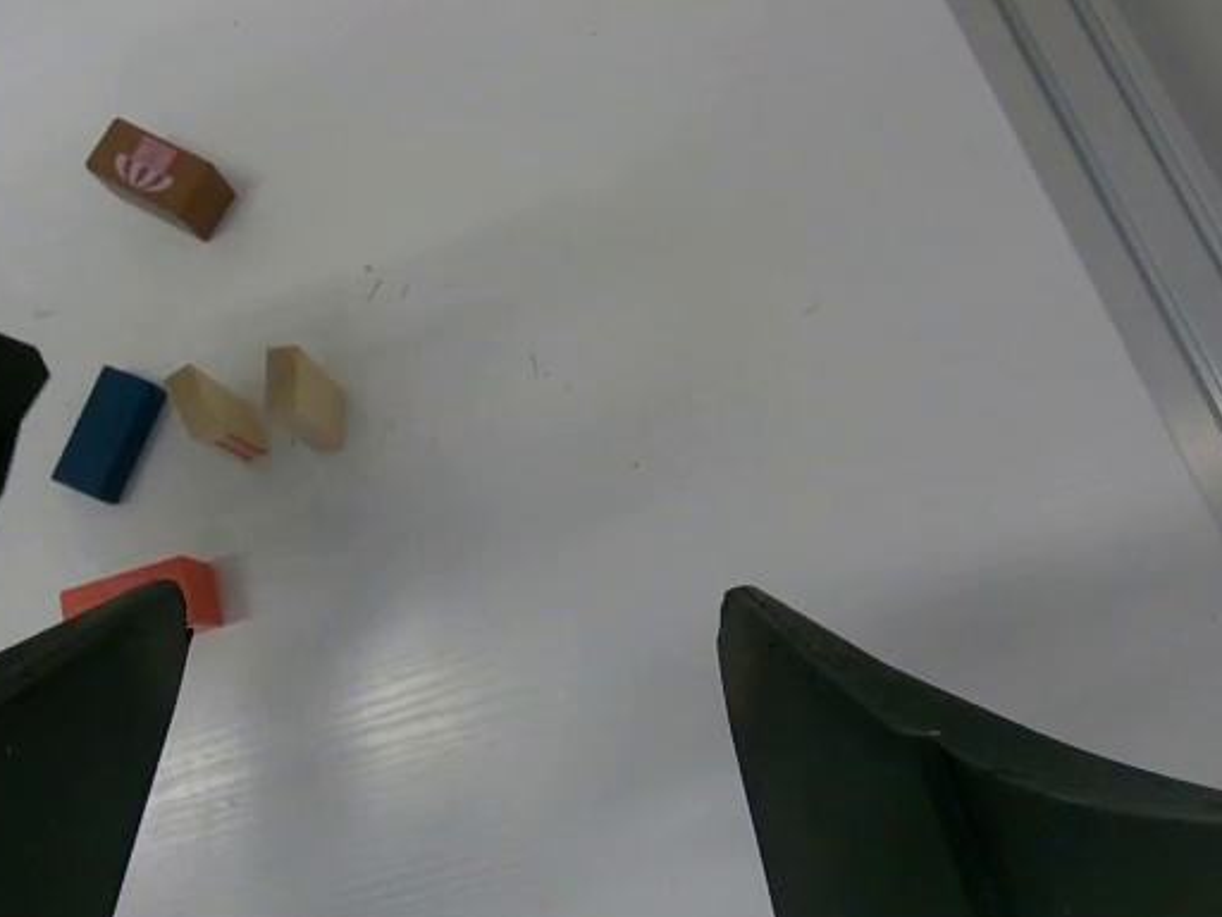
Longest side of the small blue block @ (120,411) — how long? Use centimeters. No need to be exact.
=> 6 centimeters
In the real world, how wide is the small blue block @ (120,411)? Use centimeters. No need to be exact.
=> 3 centimeters
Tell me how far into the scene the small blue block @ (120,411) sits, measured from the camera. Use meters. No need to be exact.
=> 0.43 meters
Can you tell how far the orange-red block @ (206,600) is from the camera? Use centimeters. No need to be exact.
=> 41 centimeters
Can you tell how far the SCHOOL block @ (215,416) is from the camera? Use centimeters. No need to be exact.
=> 38 centimeters
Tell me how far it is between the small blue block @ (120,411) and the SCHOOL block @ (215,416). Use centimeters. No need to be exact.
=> 8 centimeters
